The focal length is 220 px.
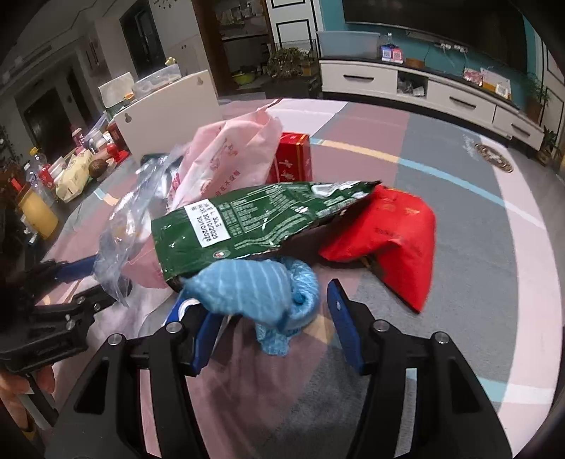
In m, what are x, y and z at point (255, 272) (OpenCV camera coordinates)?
(-0.009, 0.017, 0.083)

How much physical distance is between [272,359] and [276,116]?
36.8 cm

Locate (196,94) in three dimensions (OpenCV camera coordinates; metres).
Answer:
(-0.145, -0.233, 0.304)

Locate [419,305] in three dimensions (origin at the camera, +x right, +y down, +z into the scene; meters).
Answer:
(0.088, 0.048, 0.110)

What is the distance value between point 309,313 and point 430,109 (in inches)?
70.50

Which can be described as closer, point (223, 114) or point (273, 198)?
point (273, 198)

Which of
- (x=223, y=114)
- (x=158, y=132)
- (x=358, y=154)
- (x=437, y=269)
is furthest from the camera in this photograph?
(x=223, y=114)

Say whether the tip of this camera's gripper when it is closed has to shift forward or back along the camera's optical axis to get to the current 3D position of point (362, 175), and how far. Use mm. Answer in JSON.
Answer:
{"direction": "forward", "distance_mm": 81}

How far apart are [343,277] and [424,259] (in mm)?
57

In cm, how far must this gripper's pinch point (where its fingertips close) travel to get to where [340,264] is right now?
4.8

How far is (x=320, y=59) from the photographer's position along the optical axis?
4.217ft

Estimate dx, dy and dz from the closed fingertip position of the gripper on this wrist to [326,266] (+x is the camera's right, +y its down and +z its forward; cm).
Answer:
(3.2, -1.0, 2.2)

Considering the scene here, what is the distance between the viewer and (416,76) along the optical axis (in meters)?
1.038

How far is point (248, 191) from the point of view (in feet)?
0.392

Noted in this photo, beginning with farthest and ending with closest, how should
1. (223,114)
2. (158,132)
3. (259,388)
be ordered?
(223,114), (158,132), (259,388)

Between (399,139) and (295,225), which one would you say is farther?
(399,139)

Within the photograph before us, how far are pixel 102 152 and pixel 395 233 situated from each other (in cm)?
68.5

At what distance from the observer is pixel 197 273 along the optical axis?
0.257ft

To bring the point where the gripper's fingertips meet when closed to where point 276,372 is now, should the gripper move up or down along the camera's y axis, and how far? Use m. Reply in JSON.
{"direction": "down", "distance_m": 0.048}

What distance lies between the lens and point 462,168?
196 mm

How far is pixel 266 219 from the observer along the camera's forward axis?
108mm

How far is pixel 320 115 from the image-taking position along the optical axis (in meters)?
0.331

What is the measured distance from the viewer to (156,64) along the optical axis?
7.753ft

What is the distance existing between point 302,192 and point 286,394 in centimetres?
11.8

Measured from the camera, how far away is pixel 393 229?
11.8 cm

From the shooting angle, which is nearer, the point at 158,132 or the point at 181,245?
the point at 181,245

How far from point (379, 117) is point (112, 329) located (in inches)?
17.94
